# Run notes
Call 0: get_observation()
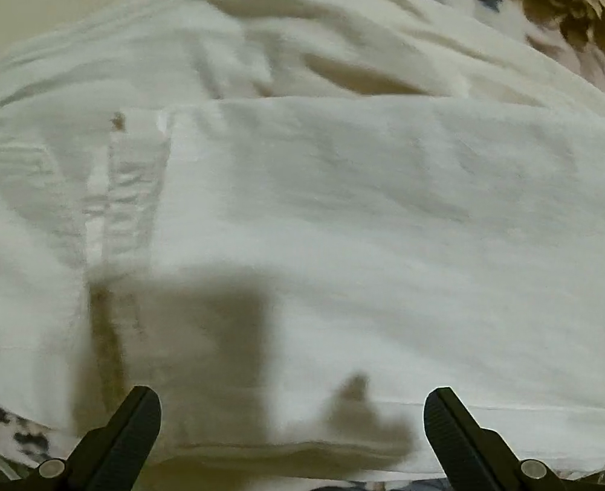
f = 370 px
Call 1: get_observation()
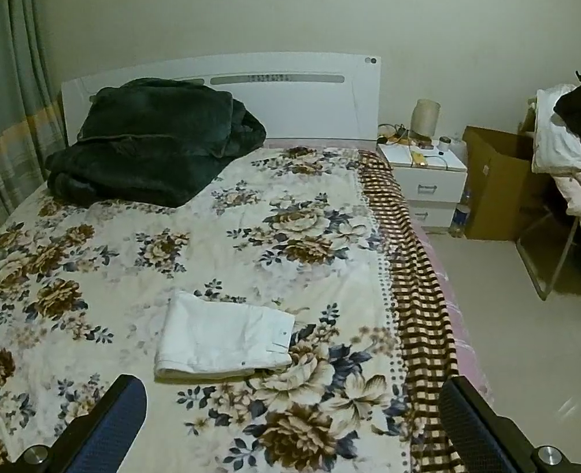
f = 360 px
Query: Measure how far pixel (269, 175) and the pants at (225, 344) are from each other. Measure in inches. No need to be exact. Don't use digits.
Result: Thirty-three inches
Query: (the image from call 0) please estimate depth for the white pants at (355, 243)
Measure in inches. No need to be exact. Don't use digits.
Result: Six inches
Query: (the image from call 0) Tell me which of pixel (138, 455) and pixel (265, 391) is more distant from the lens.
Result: Pixel (265, 391)
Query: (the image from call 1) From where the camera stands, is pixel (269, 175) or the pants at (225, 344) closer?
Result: The pants at (225, 344)
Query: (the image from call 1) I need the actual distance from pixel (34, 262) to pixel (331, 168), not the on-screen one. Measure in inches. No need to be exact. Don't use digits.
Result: Forty-six inches
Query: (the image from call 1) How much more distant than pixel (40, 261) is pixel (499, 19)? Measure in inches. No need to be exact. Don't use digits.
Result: Eighteen inches
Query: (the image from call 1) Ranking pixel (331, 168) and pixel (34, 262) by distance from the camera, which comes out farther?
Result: Pixel (331, 168)
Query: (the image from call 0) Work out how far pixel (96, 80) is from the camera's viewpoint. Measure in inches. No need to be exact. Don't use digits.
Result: Six inches
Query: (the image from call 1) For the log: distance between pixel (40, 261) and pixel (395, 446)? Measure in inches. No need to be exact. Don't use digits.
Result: Forty-five inches
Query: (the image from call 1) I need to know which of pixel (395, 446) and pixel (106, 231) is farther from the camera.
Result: Pixel (106, 231)
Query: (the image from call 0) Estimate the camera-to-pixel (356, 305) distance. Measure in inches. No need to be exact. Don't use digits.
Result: Seven inches
